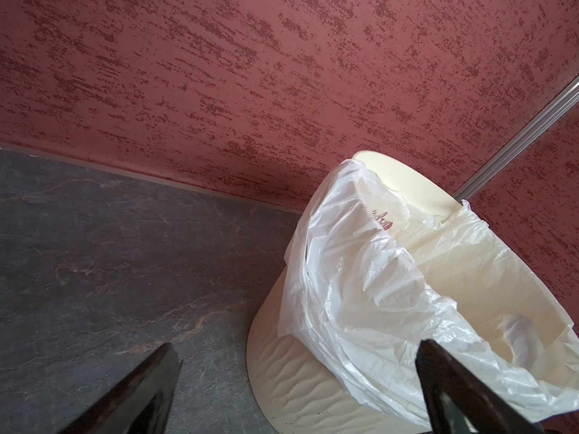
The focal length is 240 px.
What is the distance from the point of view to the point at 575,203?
24.12 inches

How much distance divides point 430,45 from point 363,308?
1.759 ft

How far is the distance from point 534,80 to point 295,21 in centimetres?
63.9

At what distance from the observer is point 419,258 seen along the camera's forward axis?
0.364m

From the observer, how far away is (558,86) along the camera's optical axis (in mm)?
623

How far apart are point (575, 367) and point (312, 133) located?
490 mm

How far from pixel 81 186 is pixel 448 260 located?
59.3cm

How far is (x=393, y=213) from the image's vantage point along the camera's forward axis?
33.3 centimetres

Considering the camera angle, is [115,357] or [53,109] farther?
[53,109]

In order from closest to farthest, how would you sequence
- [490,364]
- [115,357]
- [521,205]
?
[490,364]
[115,357]
[521,205]

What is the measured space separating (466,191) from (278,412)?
2.887 feet

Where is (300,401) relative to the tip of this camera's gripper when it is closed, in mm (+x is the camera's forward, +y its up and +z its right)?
(166, -135, 8)

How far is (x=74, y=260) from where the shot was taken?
346 millimetres

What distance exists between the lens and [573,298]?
1.937 ft

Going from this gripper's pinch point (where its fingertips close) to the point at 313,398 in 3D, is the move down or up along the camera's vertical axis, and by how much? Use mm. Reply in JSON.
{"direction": "down", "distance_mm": 120}

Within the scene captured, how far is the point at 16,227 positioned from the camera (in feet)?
1.116

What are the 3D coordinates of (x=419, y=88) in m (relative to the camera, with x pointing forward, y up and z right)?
(0.523, 0.265, 0.288)

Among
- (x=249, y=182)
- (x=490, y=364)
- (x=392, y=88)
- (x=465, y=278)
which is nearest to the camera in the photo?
(x=490, y=364)

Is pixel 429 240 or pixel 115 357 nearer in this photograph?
pixel 115 357

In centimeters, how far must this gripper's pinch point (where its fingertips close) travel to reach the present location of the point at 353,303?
6.6

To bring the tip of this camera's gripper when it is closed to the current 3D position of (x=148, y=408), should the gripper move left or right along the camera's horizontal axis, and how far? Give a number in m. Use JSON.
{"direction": "left", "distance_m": 0.048}

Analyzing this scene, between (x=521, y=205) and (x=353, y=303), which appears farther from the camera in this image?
(x=521, y=205)

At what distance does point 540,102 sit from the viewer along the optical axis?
64.6cm

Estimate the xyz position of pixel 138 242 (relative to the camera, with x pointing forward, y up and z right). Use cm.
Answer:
(40.4, -3.8, -24.3)

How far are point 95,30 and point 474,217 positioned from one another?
588mm

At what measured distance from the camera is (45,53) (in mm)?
363

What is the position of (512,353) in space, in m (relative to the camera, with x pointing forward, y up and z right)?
(0.236, -0.128, 0.223)
